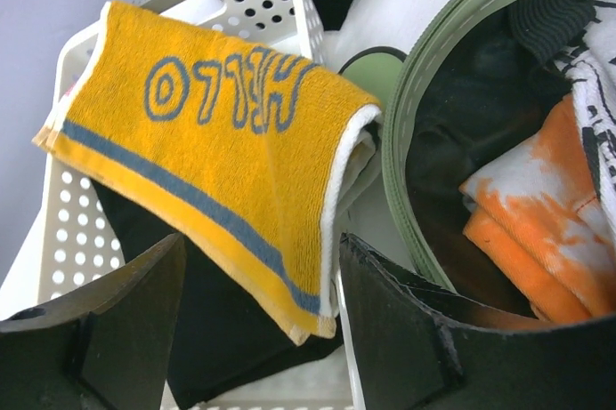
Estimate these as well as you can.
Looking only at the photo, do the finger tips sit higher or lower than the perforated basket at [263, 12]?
The finger tips are lower in the photo.
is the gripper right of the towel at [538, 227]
No
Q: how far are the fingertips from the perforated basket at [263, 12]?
About 20.8 centimetres from the perforated basket at [263, 12].
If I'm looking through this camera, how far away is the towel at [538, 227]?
That's 16.3 centimetres.
